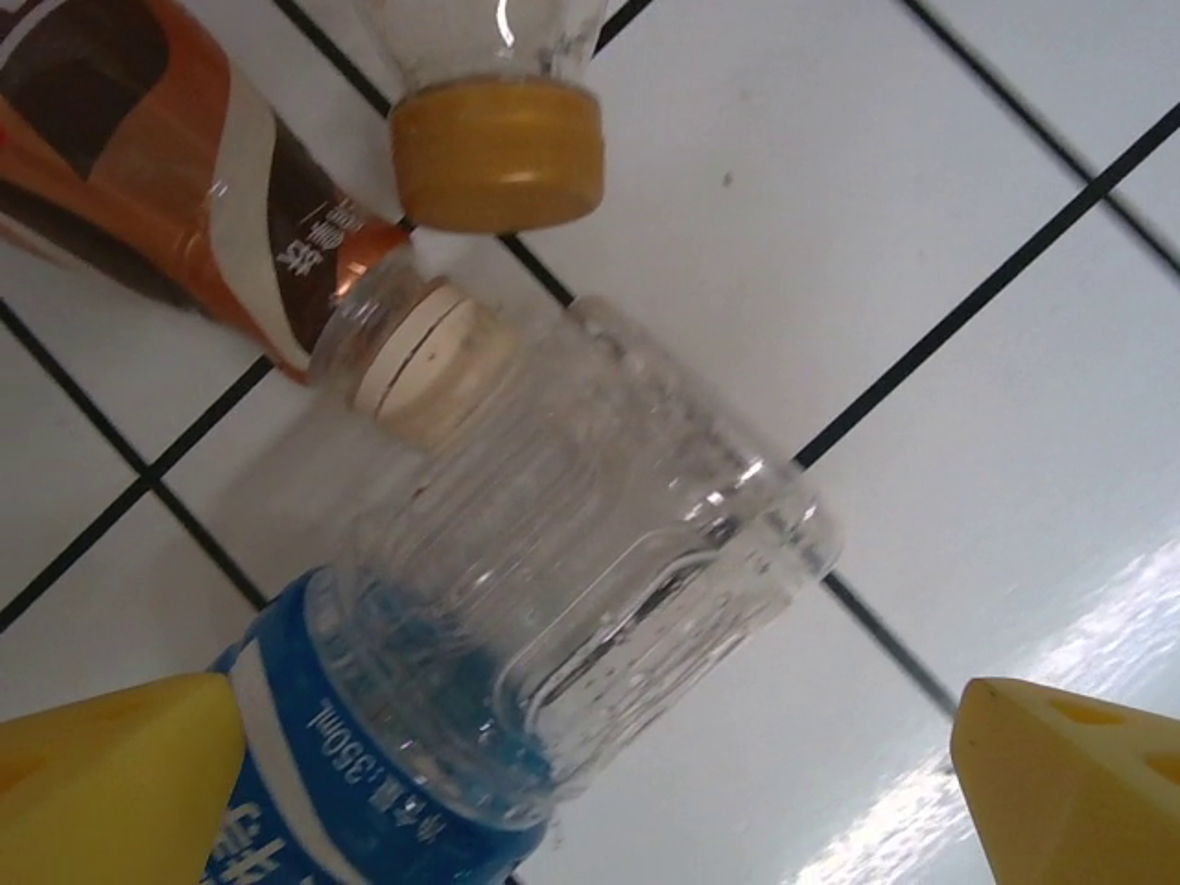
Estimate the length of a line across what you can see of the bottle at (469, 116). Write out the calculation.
Physical size: about 3.8 cm
Edges: (391, 116), (600, 116)
Apparent size = 600 - 391 = 209 px
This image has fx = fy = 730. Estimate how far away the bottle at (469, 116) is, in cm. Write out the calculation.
Distance = focal length * physical size / apparent size = 730 * 3.8 / 209 = 13.3 cm
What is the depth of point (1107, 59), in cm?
15.5
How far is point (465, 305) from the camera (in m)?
0.141
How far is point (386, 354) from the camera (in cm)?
13.3
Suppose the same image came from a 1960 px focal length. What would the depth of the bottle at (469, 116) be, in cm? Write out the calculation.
Distance = focal length * physical size / apparent size = 1960 * 3.8 / 209 = 35.6 cm
